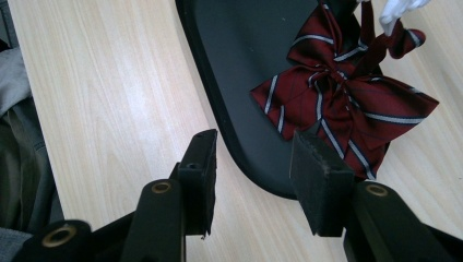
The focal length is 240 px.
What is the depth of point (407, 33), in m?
0.122
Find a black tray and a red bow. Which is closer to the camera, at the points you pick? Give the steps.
Black tray: pixel (241, 31), depth ≈ 25.6 cm
Red bow: pixel (365, 107), depth ≈ 18.5 cm
Compare the depths: 18.5 < 25.6
Answer: red bow
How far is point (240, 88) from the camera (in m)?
0.250
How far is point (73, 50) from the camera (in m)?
0.277
